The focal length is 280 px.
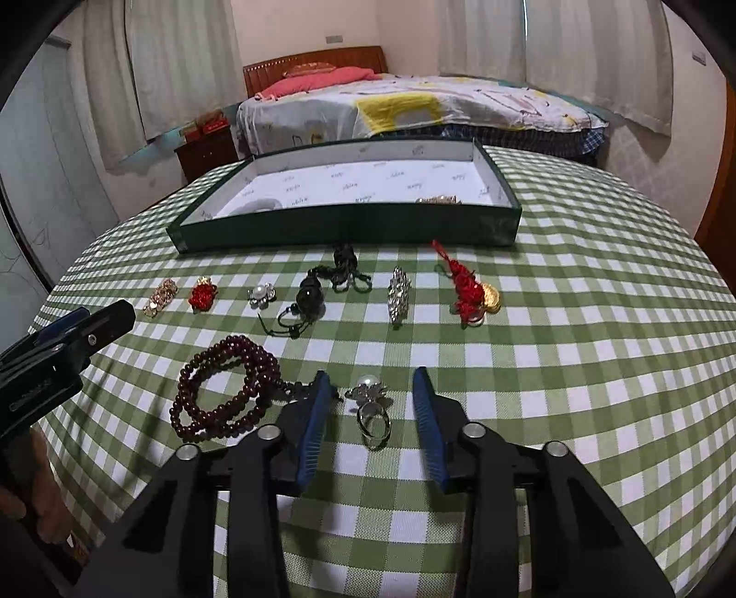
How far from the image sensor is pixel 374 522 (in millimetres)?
90

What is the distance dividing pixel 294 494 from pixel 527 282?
182 mm

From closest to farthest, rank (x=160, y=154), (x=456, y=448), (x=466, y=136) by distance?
(x=456, y=448), (x=466, y=136), (x=160, y=154)

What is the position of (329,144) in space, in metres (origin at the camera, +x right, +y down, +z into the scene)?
(-0.060, -0.227, 0.343)

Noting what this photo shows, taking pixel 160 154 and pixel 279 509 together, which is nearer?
pixel 279 509

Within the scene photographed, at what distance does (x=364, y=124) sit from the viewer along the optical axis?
1.563ft

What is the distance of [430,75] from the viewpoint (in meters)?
1.728

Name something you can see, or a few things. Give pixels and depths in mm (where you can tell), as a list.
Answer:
- pearl brooch (262,295): 182 mm
- brown bead strand (230,387)

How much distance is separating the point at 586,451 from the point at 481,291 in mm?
109

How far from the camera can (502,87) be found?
3.444 feet

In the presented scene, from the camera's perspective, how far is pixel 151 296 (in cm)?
20.8

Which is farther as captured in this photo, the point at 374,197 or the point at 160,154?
the point at 160,154

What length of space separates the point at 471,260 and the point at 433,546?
0.177 meters

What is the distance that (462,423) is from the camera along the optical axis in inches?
3.22

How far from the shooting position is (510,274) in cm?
17.9

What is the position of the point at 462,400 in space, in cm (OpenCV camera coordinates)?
(4.2, 4.4, 12.4)

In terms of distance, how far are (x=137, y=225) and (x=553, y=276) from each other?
0.606 meters

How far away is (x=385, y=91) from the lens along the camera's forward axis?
22.87 inches
